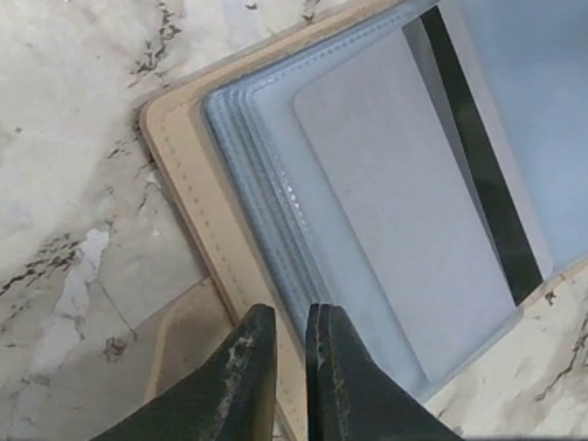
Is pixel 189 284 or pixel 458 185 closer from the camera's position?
pixel 189 284

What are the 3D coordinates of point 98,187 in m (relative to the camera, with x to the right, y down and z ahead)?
(-0.041, -0.007, 0.151)

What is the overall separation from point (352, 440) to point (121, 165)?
93 millimetres

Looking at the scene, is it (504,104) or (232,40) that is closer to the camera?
(232,40)

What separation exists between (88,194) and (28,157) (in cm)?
1.4

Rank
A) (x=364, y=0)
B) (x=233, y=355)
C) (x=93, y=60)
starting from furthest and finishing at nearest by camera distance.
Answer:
(x=364, y=0) > (x=93, y=60) > (x=233, y=355)

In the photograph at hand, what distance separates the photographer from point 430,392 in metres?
0.196

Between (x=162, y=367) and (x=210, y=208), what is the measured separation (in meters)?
0.037

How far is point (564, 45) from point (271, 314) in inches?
5.09

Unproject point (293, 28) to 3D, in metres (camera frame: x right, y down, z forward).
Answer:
(0.000, -0.045, 0.170)

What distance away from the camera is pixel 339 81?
0.172 meters

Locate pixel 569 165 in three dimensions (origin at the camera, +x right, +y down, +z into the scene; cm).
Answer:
(8.3, -1.6, 21.2)

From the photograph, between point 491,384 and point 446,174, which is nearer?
point 446,174

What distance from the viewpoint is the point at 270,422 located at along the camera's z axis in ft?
0.413

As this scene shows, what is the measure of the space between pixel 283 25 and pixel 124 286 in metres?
0.070

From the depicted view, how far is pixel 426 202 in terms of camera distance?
18.6cm

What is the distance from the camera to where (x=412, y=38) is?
0.595 ft

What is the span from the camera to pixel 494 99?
19.6cm

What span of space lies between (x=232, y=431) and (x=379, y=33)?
0.395 feet

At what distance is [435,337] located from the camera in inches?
7.56

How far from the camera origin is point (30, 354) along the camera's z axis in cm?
14.8

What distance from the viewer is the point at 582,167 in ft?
0.705

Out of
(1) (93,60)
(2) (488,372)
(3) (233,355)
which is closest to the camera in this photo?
(3) (233,355)
